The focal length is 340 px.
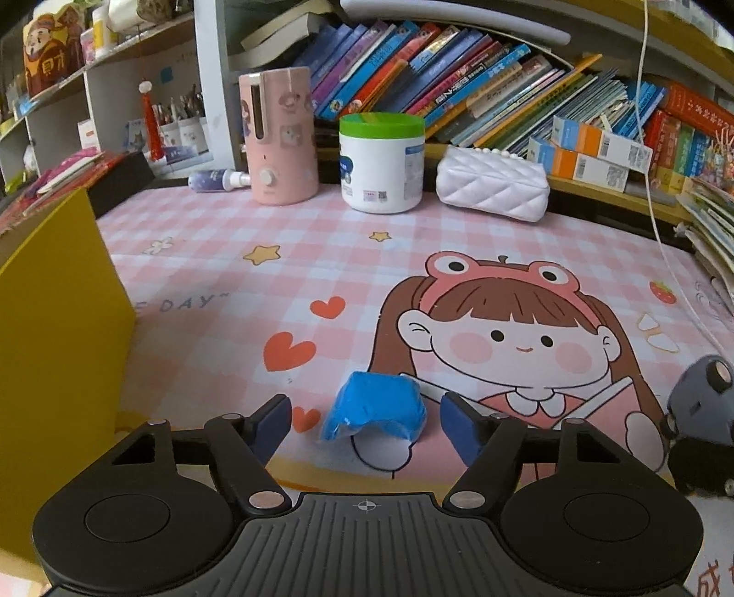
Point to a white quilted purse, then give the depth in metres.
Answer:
(490, 184), 0.320 metres

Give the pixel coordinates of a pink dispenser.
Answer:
[279,133]

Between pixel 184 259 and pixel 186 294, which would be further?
pixel 184 259

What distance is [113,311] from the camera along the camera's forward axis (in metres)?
0.193

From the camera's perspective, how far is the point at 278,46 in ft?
1.156

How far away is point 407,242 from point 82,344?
0.894ft

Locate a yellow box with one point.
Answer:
[51,322]

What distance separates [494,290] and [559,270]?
8.4 cm

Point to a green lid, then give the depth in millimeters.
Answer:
[381, 126], 295 millimeters

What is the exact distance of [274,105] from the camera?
0.303 metres

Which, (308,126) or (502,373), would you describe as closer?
(502,373)

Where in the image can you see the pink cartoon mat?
[321, 257]

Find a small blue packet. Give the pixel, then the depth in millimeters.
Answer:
(375, 406), 153 millimeters

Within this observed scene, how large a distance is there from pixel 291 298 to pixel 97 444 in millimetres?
170

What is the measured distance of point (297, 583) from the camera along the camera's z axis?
0.039m

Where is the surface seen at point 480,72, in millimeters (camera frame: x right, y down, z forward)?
(151, -330, 361)

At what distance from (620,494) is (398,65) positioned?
19.65 inches

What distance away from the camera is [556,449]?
8.1cm

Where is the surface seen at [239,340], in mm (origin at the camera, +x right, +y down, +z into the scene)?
(-87, 16, 220)

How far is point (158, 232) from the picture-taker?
354mm

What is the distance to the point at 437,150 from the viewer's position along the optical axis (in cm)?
40.6

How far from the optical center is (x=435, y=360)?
0.674 feet

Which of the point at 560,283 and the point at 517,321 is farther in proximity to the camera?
the point at 560,283
